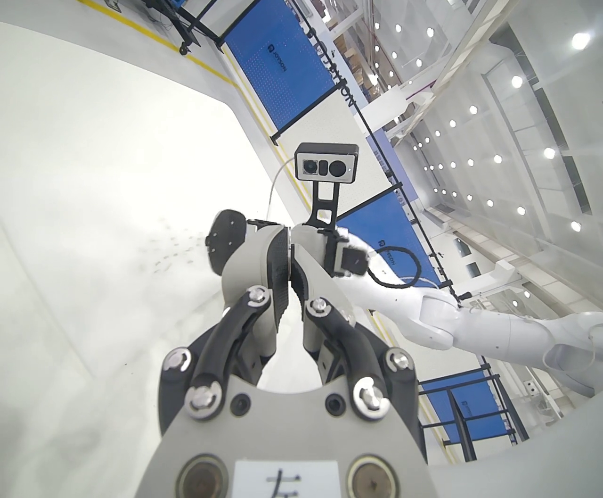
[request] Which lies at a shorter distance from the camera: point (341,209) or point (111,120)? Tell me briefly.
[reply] Looks like point (111,120).
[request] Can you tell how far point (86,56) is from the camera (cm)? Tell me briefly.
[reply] 30.3 centimeters, roughly.
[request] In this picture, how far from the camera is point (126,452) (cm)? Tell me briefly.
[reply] 18.5 centimeters, roughly.
